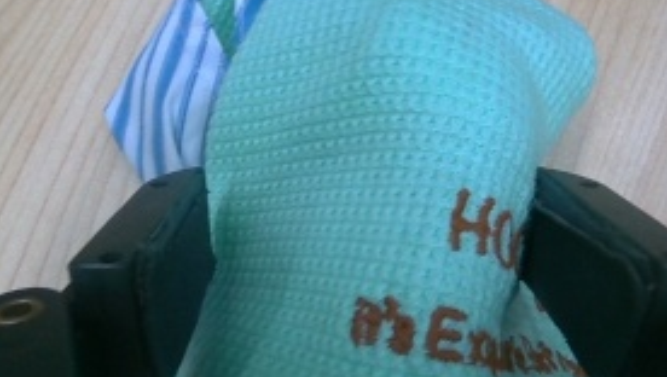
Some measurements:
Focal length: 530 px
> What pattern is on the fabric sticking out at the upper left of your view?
It has stripes.
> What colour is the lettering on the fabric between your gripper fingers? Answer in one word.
Brown
> Is the surface at (238, 308) out past 7 cm from the camera?
yes
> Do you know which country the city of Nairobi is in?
Kenya
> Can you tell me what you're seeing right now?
I see a waffle-textured fabric item with stitched lettering between my dark gripper fingers, with a striped piece of fabric behind it on a wood-grain surface.
> Can you tell me whether the cloth seen at (387, 105) or the surface at (27, 112) is closer to the camera?
Should be the cloth seen at (387, 105).
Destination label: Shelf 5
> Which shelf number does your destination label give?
Shelf 5
> How far into the scene is the surface at (90, 322), counting from the camera? [centimetres]
Estimated at 6.8 cm.
